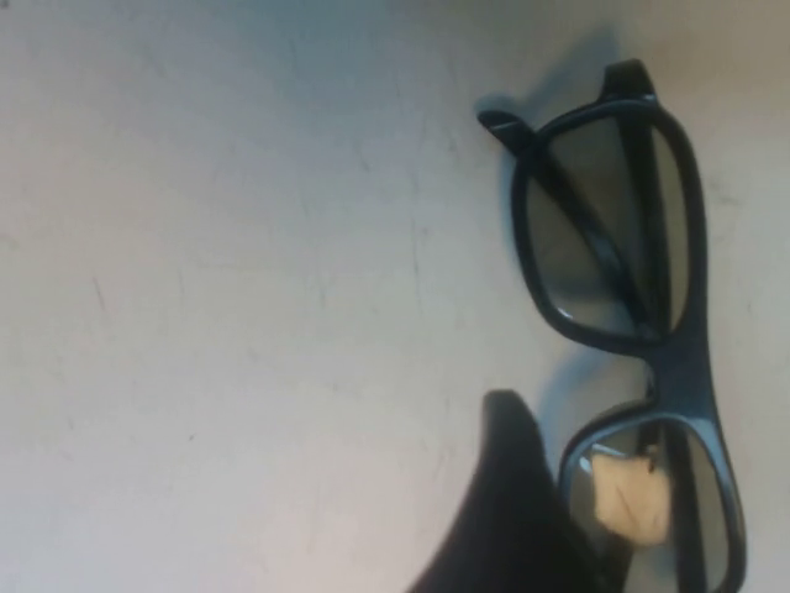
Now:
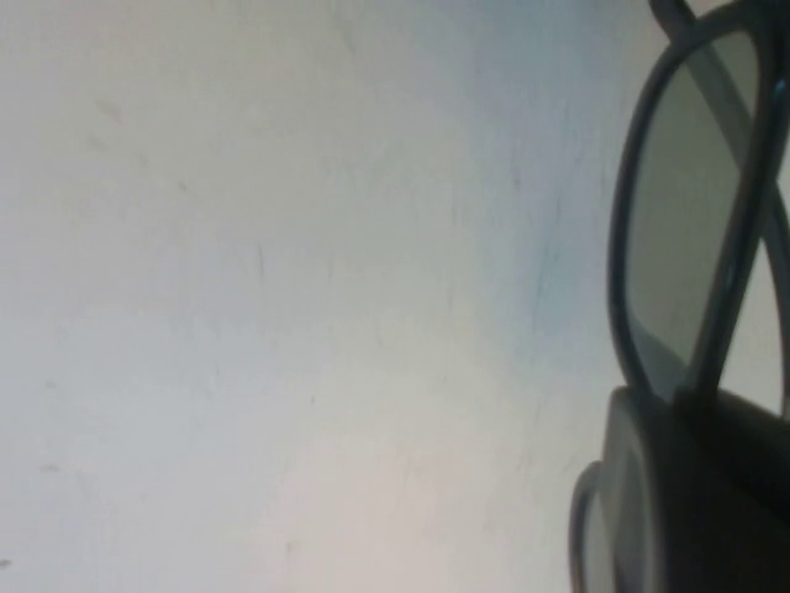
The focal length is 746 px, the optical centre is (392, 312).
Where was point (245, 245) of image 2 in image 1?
[82, 305]
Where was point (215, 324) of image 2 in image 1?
[66, 400]
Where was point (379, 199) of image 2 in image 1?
[219, 228]
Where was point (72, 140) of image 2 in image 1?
out of view
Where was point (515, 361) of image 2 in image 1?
[403, 372]
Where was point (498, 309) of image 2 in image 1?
[372, 320]
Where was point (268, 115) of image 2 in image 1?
[78, 161]
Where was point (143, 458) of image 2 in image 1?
[16, 570]
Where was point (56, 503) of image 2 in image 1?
out of view
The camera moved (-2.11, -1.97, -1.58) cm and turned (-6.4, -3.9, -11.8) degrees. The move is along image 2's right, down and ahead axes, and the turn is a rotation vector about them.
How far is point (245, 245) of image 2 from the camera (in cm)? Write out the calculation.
Same point in image 1: (82, 305)
Lens distortion: small
Corrected for the turn = (82, 305) rotated by (6.4, 3.9, 11.8) degrees = (153, 166)
Parallax in x = 153 − 245 = -92 px
Pixels from centre = 153 − 392 = -239 px
Depth = (focal length × move right − pixels from centre × move ahead) ÷ parallax = (746 × (-2.11) − (-239) × (-1.58)) ÷ (-92) = (-1574.06 − 377.62) ÷ (-92) = -1951.68 ÷ (-92) = 21.2 cm
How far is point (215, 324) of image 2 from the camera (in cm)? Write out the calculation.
Same point in image 1: (66, 400)
Lens distortion: small
Corrected for the turn = (66, 400) rotated by (6.4, 3.9, 11.8) degrees = (123, 254)
Parallax in x = 123 − 215 = -92 px
Pixels from centre = 123 − 392 = -269 px
Depth = (focal length × move right − pixels from centre × move ahead) ÷ parallax = (746 × (-2.11) − (-269) × (-1.58)) ÷ (-92) = (-1574.06 − 425.02) ÷ (-92) = -1999.08 ÷ (-92) = 21.7 cm
